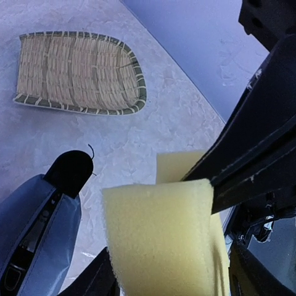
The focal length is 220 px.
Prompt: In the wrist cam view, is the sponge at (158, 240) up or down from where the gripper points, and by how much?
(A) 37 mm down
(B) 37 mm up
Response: (B)

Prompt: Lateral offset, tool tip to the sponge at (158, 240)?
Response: 5 mm left

